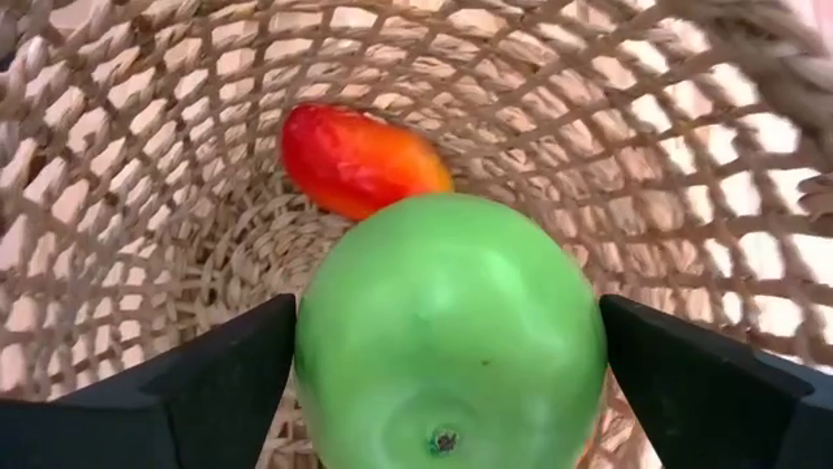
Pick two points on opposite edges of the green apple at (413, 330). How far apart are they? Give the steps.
Real size: about 6.8 cm
Edge pixels: (297, 330), (603, 330)
Size in the image = 603 - 297 = 306 px
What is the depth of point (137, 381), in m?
0.062
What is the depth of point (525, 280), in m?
0.087
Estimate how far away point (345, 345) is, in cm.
8.6
